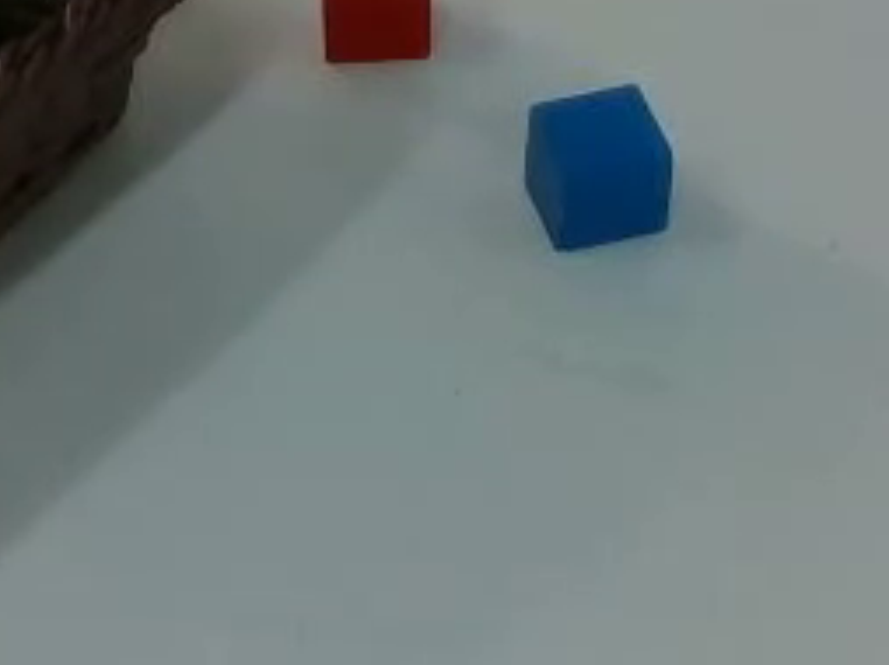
From the camera's view, does putting your hand on the left side of the small blue block seen at column 596, row 166 and pushing move the small blue block seen at column 596, row 166 toward the red block seen at column 379, row 5?
no
If the red block seen at column 379, row 5 were packed so it is in the same image column as the small blue block seen at column 596, row 166, would that mean pushing it right?
yes
Rotating the picture 90 degrees counterclockwise, which would sit farther right, the red block seen at column 379, row 5 or the small blue block seen at column 596, row 166?
the small blue block
